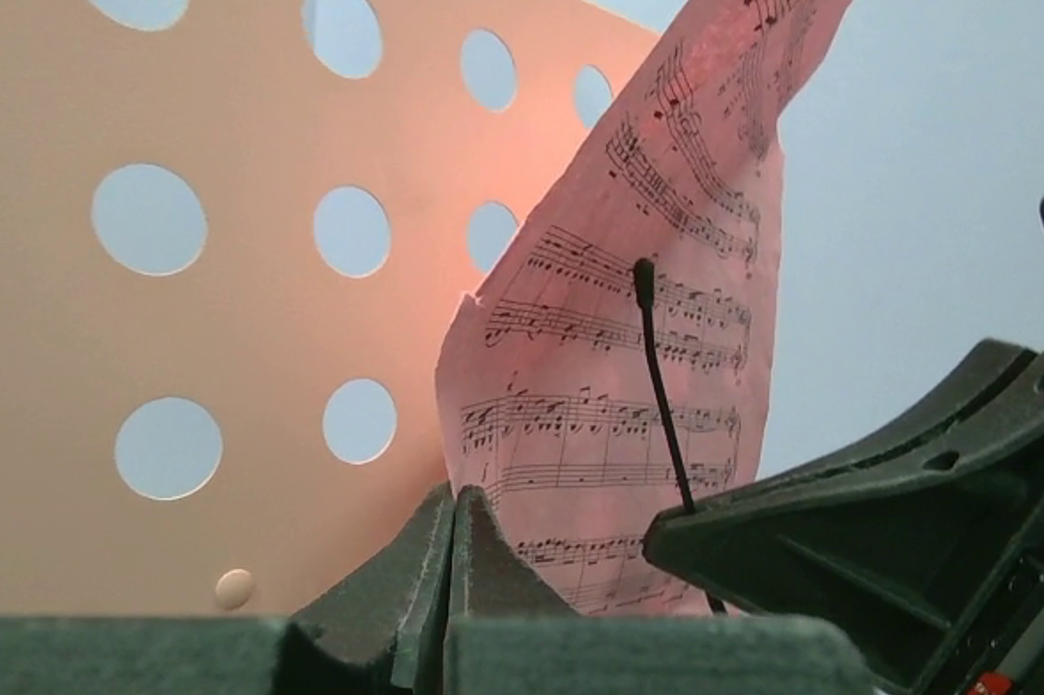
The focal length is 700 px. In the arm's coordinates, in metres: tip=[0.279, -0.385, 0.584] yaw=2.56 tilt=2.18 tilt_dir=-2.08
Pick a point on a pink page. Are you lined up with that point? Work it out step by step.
Pink page: pixel (674, 181)
Going straight down, the gripper lands at: (458, 500)
Error right in the picture ≈ 0.047 m
Error up in the picture ≈ 0.048 m
Picture right, in the arm's axes = (cos(yaw), sin(yaw)) = (cos(2.56), sin(2.56)) = (-0.836, 0.549)
Picture up, in the arm's axes = (-sin(yaw), cos(yaw)) = (-0.549, -0.836)
Move = error right × picture right + error up × picture up = 0.047 × (-0.836, 0.549) + 0.048 × (-0.549, -0.836) = (-0.066, -0.014) m
Goal = tip + move = (0.279, -0.385) + (-0.066, -0.014) = (0.213, -0.399) m
Distance to move = √((-0.066)² + (-0.014)²) = 0.067 m
Lined up (within 0.02 m)? 0.067 ≥ 0.02, so no
